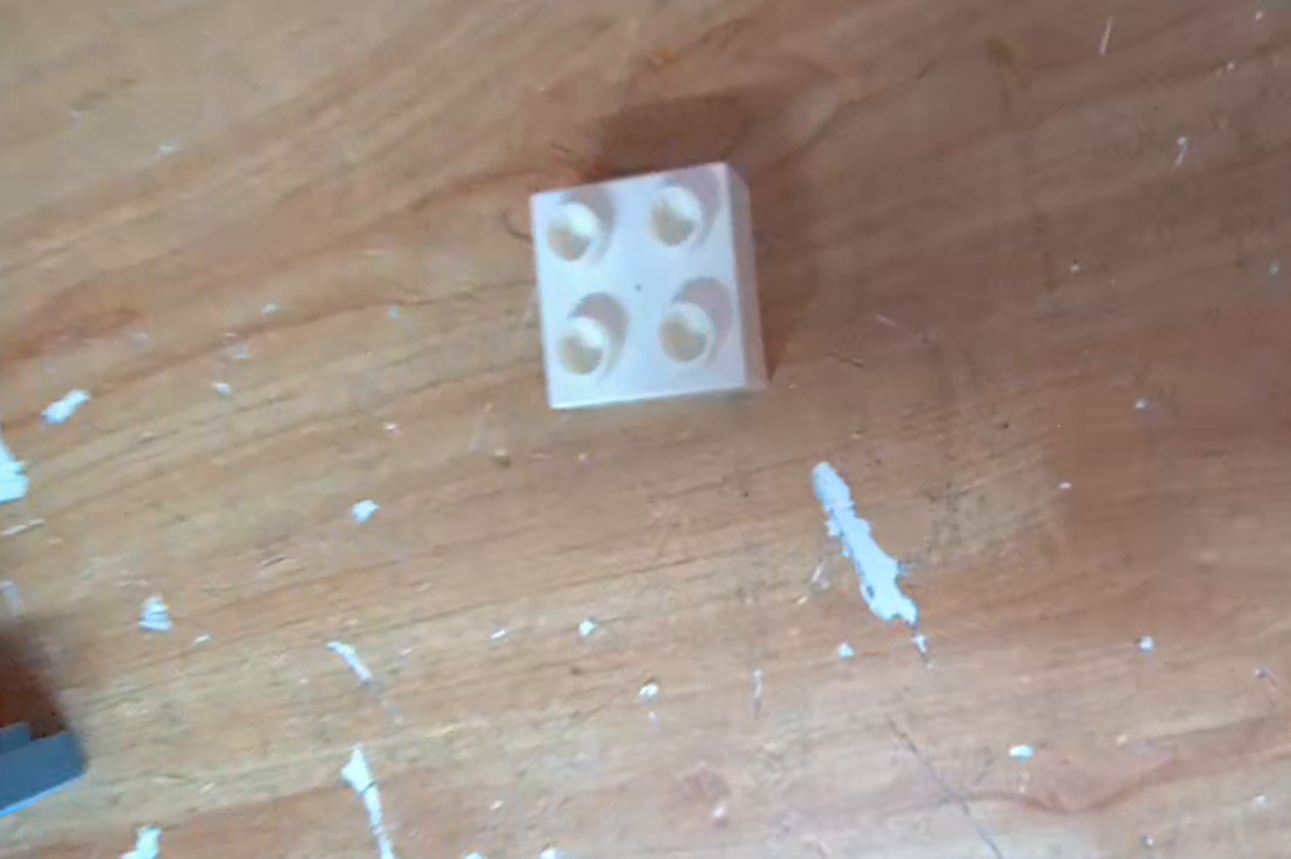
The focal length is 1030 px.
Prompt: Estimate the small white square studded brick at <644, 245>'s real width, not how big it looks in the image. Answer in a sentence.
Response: Side to side, the width of the small white square studded brick at <644, 245> is about 3.4cm.

